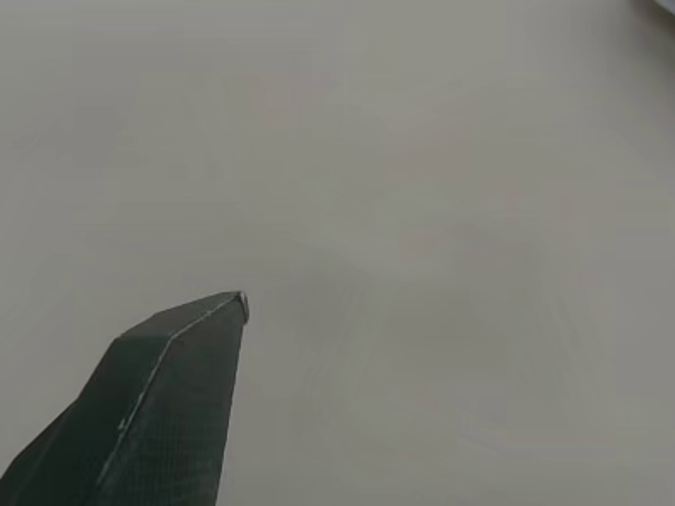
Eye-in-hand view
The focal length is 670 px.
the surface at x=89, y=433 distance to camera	63 millimetres.
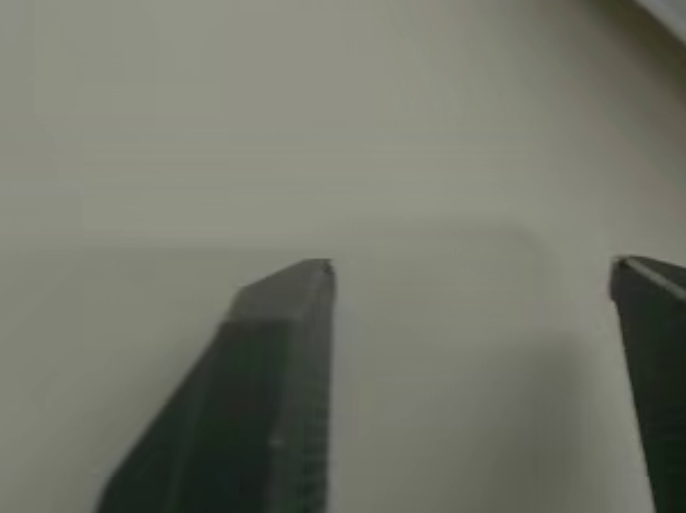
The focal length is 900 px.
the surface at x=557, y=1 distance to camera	133 millimetres.
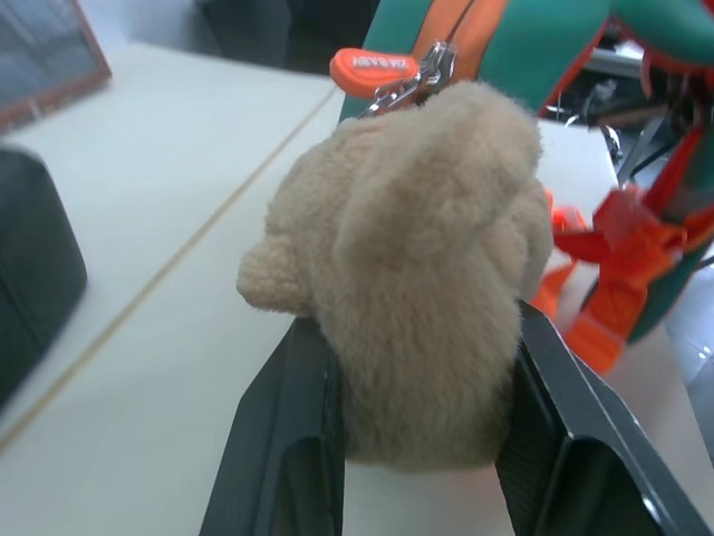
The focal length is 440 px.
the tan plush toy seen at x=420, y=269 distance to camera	62 millimetres.
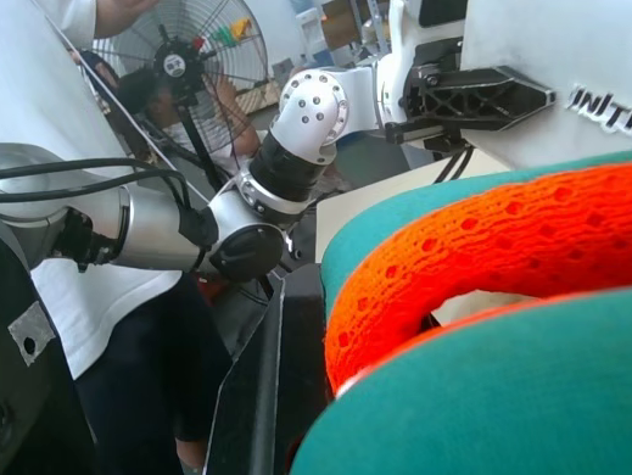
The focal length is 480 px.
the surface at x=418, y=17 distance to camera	220 millimetres.
